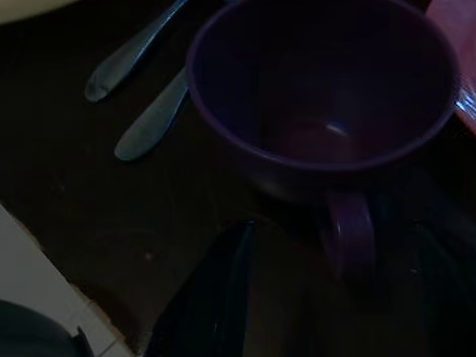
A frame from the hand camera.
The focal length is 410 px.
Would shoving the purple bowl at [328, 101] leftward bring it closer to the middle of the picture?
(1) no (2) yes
2
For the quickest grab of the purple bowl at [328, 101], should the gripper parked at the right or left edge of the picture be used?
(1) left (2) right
2
